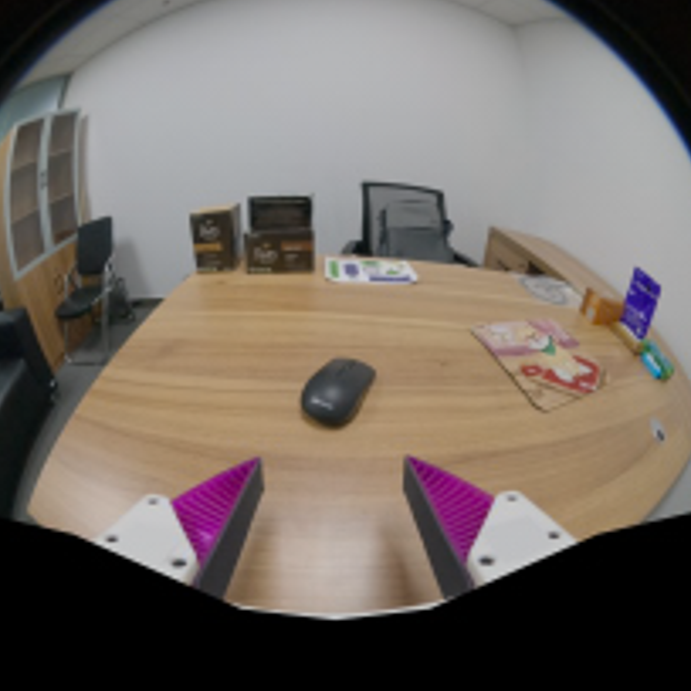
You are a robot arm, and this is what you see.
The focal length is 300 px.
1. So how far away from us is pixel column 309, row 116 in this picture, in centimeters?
130 cm
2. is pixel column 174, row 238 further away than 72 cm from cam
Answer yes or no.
Yes
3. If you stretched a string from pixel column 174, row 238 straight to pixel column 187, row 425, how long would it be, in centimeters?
188 cm
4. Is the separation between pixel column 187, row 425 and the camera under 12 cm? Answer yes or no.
No
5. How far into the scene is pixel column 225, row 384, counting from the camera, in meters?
0.34 m
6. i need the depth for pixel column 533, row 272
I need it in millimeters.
1040 mm
